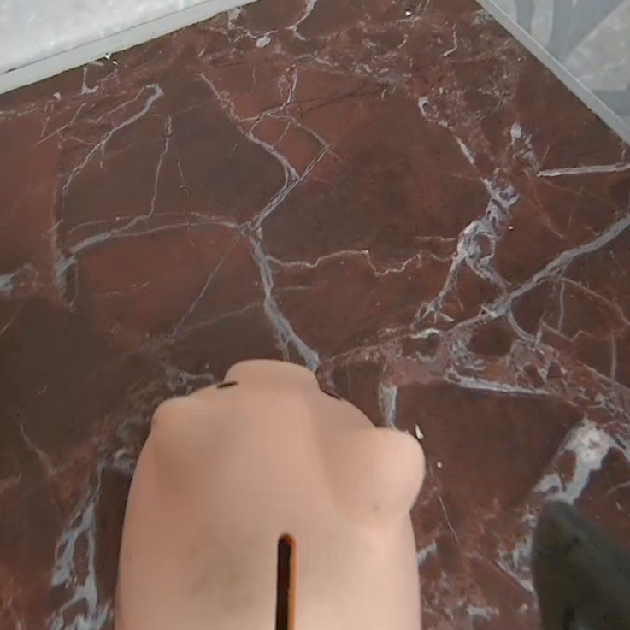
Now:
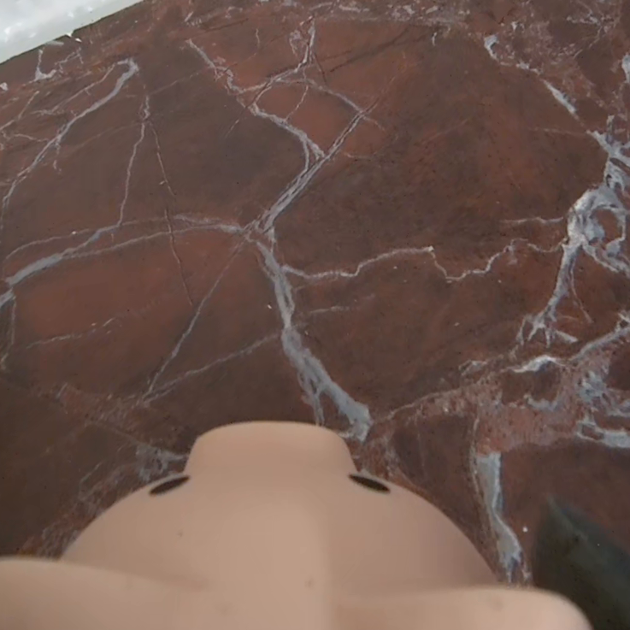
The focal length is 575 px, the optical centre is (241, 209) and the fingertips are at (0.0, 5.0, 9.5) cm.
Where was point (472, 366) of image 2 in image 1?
[386, 332]
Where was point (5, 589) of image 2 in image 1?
[170, 408]
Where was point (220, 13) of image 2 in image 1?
[226, 53]
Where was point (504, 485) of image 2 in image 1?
[397, 405]
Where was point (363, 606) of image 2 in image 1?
[329, 435]
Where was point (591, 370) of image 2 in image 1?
[459, 340]
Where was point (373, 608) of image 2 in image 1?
[334, 436]
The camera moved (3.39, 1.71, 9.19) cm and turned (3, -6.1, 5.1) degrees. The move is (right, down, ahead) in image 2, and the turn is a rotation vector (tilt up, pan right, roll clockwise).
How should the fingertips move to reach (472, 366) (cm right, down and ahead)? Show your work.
In image 1: (386, 332)
Lens distortion: small, but non-square pixels can throw off triangulation
Depth by eye: about 19.7 cm
Right of the camera: about 7.9 cm
Down from the camera: about 5.0 cm
Offset = (right, down, depth) - fingertips = (7.9, 5.0, 19.7) - (0.0, 5.0, 9.5) = (7.9, 0.0, 10.2) cm
Between the fingers? no
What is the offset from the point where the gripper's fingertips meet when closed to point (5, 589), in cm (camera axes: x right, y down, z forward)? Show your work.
In image 1: (170, 408)
Lens distortion: small
Without the rotation = (170, 408) rotated by (-3, 6.1, -5.1) degrees = (250, 444)
Disparity in x = 250 - 5 = 245 px
Pixels from centre = 250 - 241 = 9 px
Depth = (focal length * move right - pixels from centre * move ahead) / disparity = (575 * 3.39 - 9 * 9.19) / 245 = (1949.25 - 82.71) / 245 = 1866.54 / 245 = 7.6 cm
Right of the camera: about -3.1 cm
Down from the camera: about 4.7 cm
Offset = (right, down, depth) - fingertips = (-3.1, 4.7, 7.6) - (0.0, 5.0, 9.5) = (-3.1, -0.3, -1.9) cm
Between the fingers? maybe
